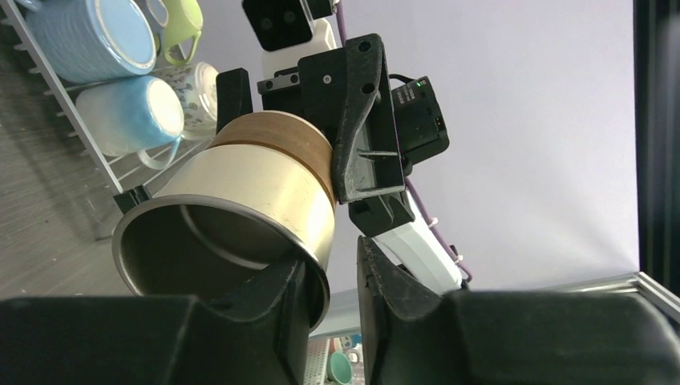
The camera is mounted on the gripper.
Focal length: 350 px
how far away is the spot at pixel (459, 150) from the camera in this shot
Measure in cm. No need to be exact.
79
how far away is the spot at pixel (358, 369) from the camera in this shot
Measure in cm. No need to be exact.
102
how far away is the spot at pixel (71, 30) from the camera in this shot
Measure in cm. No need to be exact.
35
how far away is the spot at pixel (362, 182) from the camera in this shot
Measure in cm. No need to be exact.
18
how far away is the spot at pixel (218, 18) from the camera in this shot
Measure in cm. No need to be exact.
75
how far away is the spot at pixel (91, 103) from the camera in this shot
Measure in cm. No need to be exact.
40
